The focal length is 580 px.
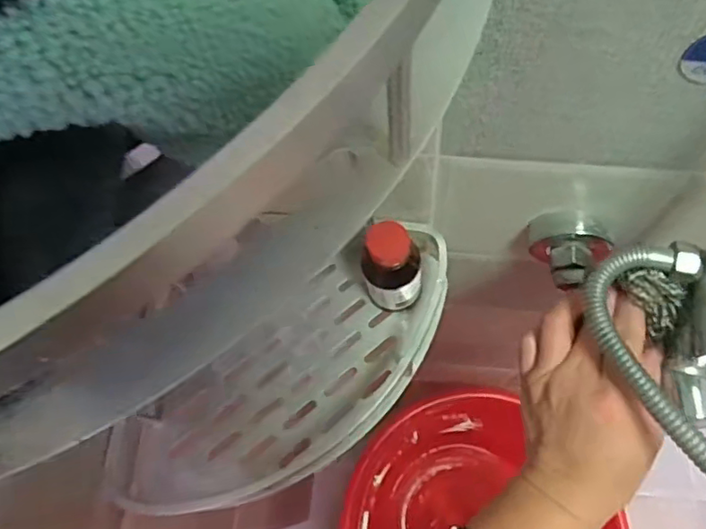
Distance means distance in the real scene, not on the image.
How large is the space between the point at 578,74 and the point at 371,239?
6.59 inches

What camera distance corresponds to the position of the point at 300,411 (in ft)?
1.49

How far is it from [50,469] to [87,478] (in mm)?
45

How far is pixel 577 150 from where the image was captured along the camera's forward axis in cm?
33.1

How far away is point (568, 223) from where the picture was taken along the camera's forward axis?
1.320 ft

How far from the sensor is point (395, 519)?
1.20 meters

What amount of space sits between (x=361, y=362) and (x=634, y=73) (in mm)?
286

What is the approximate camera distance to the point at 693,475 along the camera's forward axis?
1154 mm

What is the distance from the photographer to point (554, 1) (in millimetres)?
233

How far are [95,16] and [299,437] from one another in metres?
0.39

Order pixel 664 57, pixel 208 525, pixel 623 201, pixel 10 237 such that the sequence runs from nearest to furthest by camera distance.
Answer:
1. pixel 10 237
2. pixel 664 57
3. pixel 623 201
4. pixel 208 525

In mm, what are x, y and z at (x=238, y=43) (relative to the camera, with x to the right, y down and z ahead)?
(-23, -44, 118)

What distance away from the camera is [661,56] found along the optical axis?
25.2cm

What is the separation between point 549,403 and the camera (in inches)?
13.63

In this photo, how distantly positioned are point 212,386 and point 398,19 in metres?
0.42

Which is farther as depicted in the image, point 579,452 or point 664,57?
point 579,452

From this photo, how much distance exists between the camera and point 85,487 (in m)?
0.37

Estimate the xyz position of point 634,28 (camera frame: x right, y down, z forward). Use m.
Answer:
(0.120, -0.101, 0.241)

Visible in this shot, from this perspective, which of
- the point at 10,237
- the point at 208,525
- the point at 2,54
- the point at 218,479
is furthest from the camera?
the point at 208,525

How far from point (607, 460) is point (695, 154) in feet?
0.59

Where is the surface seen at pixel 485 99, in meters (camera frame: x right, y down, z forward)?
(0.068, -0.084, 0.294)

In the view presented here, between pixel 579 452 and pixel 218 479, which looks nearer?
pixel 579 452
